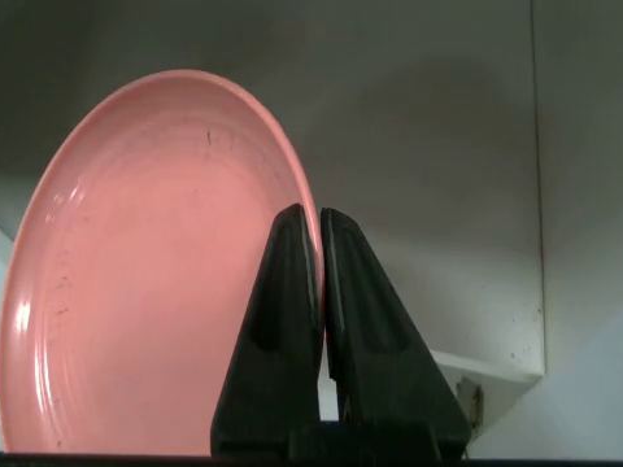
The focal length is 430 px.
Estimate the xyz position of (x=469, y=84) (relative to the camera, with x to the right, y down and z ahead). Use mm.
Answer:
(148, -140, 412)

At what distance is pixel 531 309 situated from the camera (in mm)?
284

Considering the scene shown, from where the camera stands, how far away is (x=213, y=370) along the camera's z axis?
5.91 inches

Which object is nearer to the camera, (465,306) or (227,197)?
(227,197)

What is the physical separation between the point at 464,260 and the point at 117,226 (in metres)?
0.233

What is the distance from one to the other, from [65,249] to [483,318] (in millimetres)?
244

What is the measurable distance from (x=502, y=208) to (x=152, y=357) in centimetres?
28.0

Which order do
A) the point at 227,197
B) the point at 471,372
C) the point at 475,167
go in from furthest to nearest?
the point at 475,167 > the point at 471,372 > the point at 227,197

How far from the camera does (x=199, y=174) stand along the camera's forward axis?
156 millimetres

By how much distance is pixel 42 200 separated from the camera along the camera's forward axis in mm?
176

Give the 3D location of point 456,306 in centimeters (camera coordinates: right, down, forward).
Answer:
(9.4, 4.8, 28.6)

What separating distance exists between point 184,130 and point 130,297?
0.071 m

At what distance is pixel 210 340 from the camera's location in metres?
0.153

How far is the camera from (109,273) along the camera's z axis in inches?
6.80

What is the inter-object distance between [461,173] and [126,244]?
28.1cm

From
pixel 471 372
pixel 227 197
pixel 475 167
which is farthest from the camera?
pixel 475 167

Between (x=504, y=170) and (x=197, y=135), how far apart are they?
288 mm

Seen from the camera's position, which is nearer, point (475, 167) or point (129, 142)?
point (129, 142)

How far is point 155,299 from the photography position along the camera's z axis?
164 mm

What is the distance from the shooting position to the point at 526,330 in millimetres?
274

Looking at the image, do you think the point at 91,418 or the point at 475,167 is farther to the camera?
the point at 475,167

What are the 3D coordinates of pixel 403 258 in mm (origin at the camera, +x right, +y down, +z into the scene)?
(65, 18, 312)

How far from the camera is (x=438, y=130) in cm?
38.7
